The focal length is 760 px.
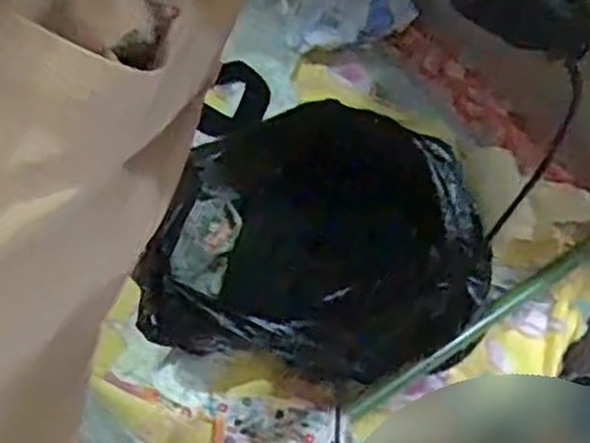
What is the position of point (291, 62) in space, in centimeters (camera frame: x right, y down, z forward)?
(-0.7, -26.3, 126.6)

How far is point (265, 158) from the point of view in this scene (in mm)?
822

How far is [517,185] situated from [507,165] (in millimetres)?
34

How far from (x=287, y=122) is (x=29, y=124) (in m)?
0.500

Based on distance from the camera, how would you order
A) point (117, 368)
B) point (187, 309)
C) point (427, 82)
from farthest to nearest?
point (427, 82) > point (117, 368) > point (187, 309)

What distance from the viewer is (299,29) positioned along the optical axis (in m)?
1.229

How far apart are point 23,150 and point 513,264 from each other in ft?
2.613

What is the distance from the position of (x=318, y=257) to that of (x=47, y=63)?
571 mm

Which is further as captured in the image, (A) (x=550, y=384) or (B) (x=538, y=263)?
(B) (x=538, y=263)

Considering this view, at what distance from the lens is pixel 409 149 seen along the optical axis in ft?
2.550

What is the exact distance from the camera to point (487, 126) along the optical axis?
47.33 inches

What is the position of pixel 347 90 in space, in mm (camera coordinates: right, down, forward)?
(87, -218, 1272)

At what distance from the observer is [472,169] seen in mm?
1171

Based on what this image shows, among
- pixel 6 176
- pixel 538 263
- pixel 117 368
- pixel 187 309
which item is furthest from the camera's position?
pixel 538 263

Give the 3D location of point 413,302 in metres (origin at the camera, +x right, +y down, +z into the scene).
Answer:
(0.129, 0.088, 0.844)

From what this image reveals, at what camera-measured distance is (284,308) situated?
2.893 ft

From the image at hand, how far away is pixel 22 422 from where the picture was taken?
503 mm

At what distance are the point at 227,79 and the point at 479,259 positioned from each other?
518mm

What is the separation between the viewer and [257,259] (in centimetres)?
87.4

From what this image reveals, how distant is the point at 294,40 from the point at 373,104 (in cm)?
16.7

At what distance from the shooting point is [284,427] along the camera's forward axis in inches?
32.15
